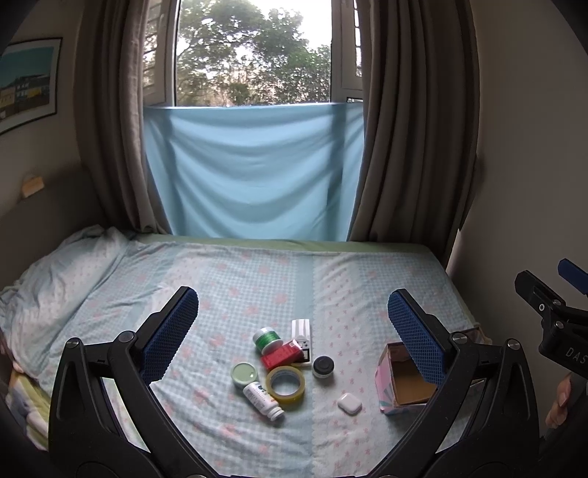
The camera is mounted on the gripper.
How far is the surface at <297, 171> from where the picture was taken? 113.8 cm
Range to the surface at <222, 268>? 88.0 cm
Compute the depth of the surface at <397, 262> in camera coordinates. 89.4 cm
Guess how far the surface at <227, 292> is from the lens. 76.4 cm
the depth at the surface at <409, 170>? 90.2 cm
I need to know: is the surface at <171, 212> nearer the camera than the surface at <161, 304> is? No
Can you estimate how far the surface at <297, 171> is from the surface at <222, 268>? 60.4 cm
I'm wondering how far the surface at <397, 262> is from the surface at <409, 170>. 41.0 cm
